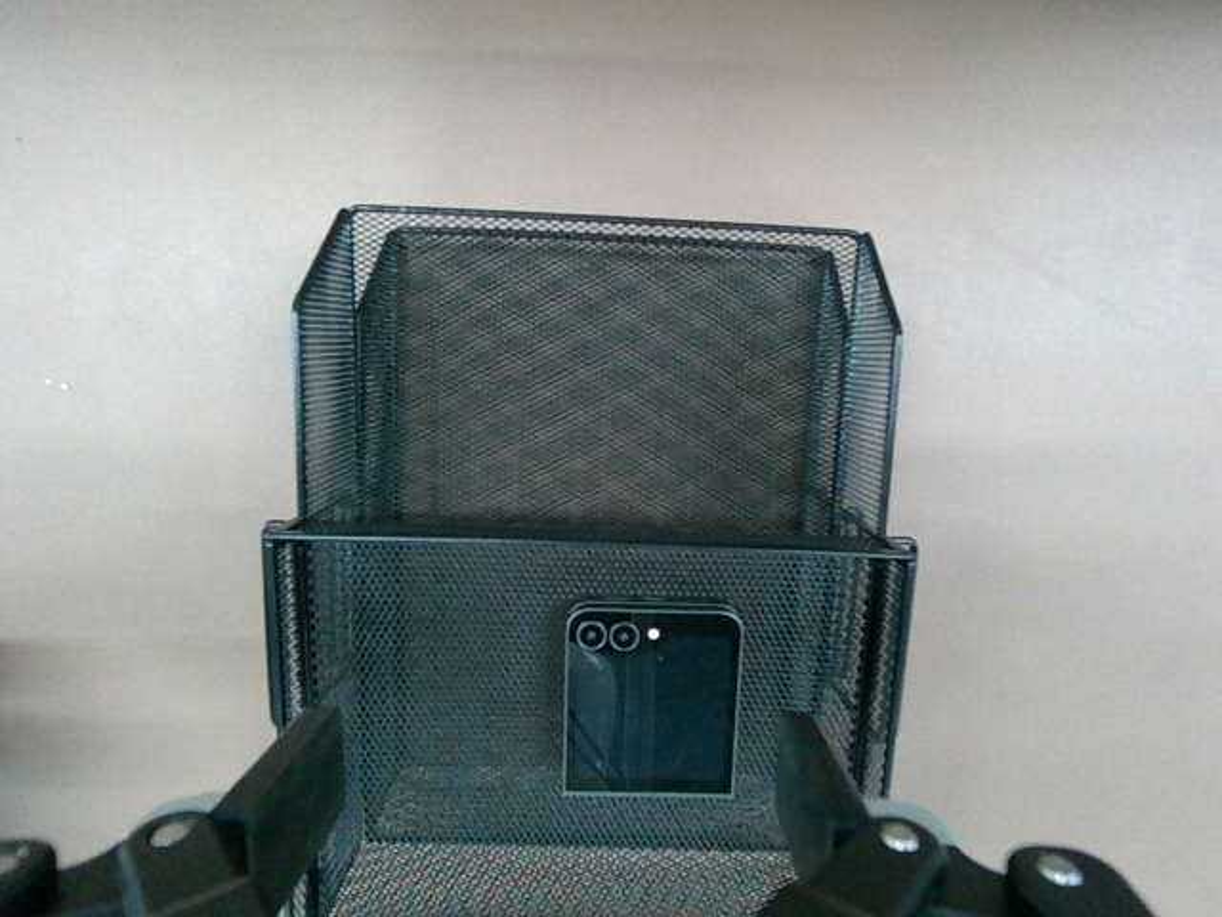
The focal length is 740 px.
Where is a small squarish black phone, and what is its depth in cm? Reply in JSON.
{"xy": [653, 700], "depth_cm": 30.1}
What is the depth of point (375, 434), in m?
0.389
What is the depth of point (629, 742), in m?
0.305
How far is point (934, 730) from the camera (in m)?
0.454
